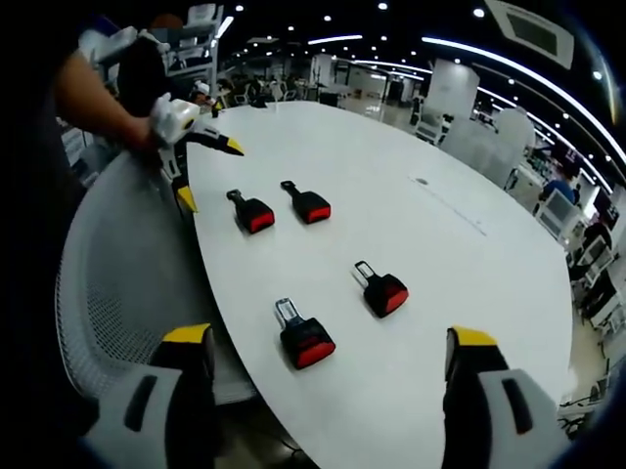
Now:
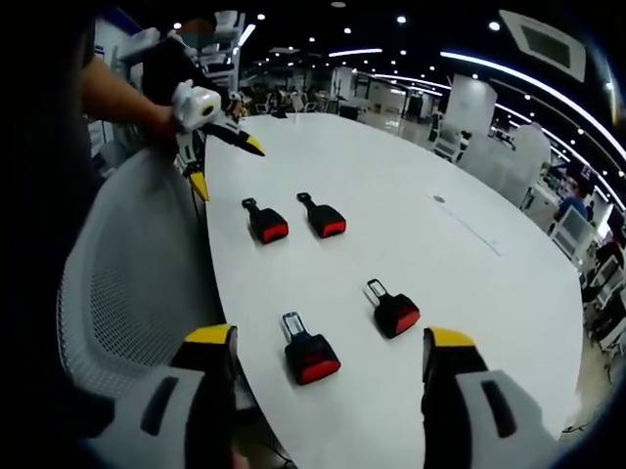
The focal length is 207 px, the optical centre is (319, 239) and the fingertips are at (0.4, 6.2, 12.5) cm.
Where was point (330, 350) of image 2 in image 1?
[324, 333]
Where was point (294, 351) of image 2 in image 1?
[289, 336]
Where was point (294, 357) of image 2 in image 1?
[290, 342]
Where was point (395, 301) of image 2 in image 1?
[383, 281]
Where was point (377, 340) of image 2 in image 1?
[368, 320]
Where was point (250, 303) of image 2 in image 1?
[243, 293]
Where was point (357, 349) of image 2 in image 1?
[350, 330]
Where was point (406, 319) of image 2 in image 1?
[395, 299]
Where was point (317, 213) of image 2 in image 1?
[302, 200]
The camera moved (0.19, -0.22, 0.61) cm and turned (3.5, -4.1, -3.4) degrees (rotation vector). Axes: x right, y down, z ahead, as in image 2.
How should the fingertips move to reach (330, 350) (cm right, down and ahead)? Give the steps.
Same point in image 1: (324, 333)
Lens distortion: small
With the camera's turn undone = (324, 333) rotated by (-3.5, 4.1, 3.4) degrees = (333, 350)
Parallax in x = 333 - 330 = 3 px, too small to triangulate
Depth by eye ≈ 19.7 cm
Right of the camera ≈ 1.1 cm
Down from the camera ≈ 11.8 cm
From the fingertips = (right, down, depth) - fingertips = (1.1, 11.8, 19.7) - (0.4, 6.2, 12.5) = (0.7, 5.6, 7.2) cm
Between the fingers? no
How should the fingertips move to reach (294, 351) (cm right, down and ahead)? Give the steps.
Same point in image 1: (289, 336)
Lens distortion: too large to triangulate
Depth by eye ≈ 19.4 cm
Right of the camera ≈ -2.6 cm
Down from the camera ≈ 11.7 cm
From the fingertips = (right, down, depth) - fingertips = (-2.6, 11.7, 19.4) - (0.4, 6.2, 12.5) = (-3.0, 5.5, 6.9) cm
Between the fingers? no
